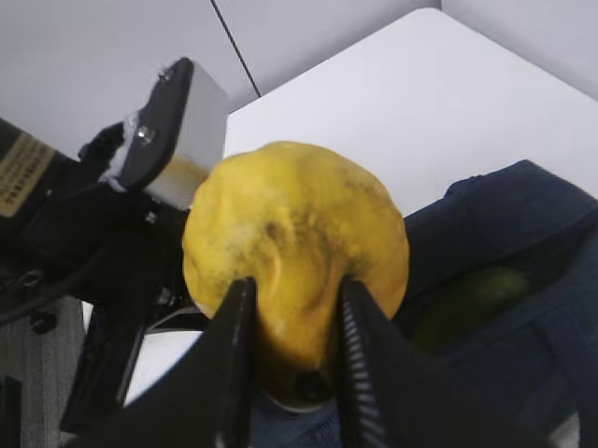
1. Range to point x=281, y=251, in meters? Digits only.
0.103
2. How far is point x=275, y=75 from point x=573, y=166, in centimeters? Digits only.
39.8
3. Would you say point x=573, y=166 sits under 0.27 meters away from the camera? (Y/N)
N.
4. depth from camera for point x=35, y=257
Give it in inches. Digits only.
7.7
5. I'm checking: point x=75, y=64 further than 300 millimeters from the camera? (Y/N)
Y.
